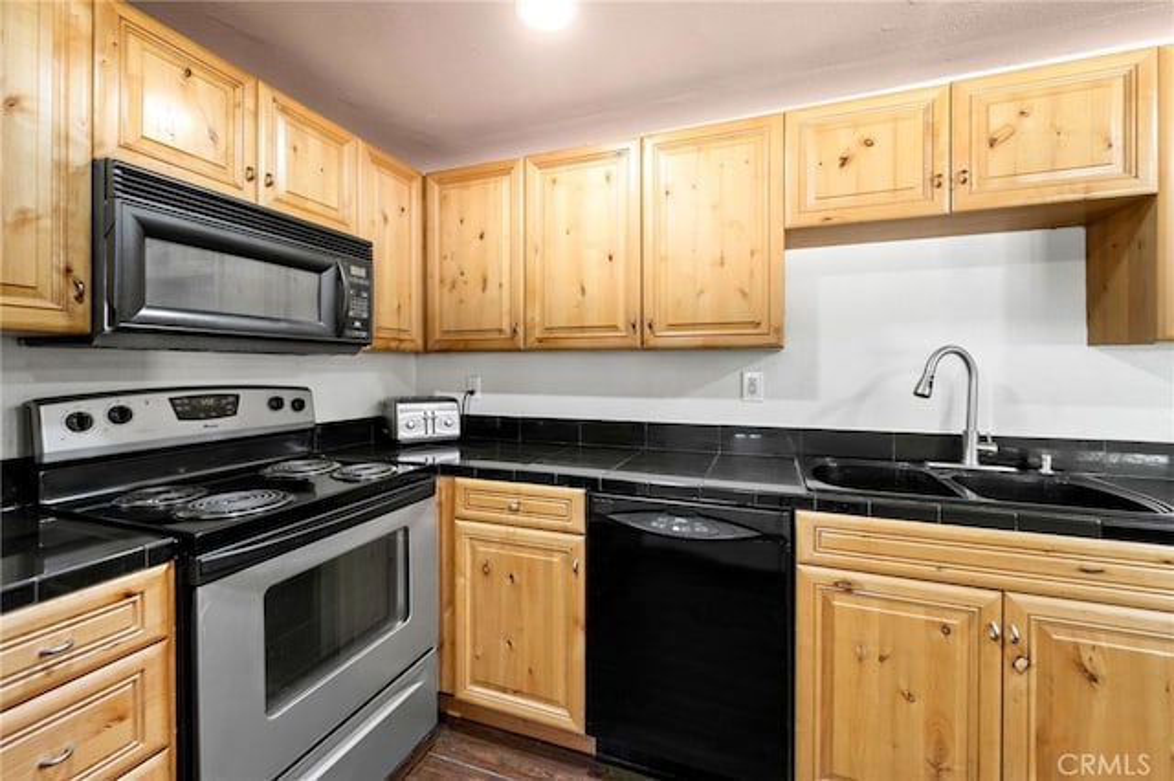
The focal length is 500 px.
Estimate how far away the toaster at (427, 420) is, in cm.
224.4
